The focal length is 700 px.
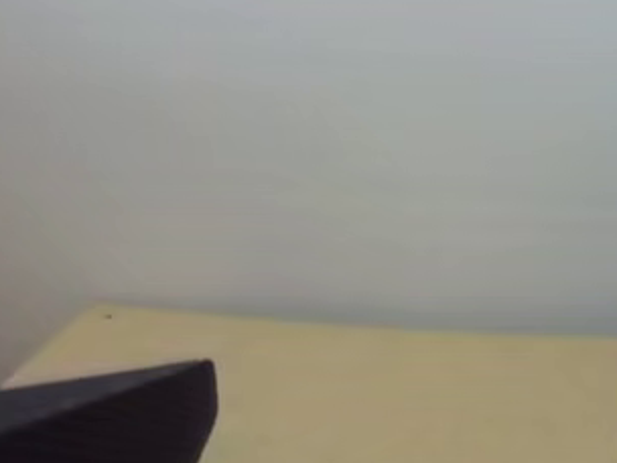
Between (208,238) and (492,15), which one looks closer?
(492,15)

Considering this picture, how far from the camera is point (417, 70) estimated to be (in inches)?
21.53

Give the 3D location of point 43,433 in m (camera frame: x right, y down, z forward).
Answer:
(-0.028, 0.021, 0.068)

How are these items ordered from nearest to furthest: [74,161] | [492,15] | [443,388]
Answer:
[443,388]
[492,15]
[74,161]

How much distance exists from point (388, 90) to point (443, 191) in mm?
96

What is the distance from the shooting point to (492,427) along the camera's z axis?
1.351 feet

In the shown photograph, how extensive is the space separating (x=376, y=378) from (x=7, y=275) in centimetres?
37.2

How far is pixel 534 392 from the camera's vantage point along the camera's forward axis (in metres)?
0.454

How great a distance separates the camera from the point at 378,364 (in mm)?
500

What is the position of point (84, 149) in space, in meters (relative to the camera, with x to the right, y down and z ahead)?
(-0.197, -0.069, 0.588)

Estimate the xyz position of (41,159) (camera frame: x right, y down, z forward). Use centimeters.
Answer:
(-24.1, -6.2, 59.5)

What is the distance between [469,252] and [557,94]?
0.501 ft

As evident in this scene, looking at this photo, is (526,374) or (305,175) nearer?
(526,374)

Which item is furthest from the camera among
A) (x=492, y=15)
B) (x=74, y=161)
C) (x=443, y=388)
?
(x=74, y=161)

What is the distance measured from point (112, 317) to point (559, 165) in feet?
1.295

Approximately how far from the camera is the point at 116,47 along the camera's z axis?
56.4 centimetres

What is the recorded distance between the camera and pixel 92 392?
80 millimetres

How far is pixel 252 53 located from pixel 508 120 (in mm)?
216

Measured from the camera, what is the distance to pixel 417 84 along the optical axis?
0.550 m

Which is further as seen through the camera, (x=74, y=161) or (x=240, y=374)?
(x=74, y=161)

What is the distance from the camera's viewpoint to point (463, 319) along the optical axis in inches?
23.60

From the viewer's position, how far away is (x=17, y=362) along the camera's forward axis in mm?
652

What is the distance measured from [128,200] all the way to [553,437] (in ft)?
1.292
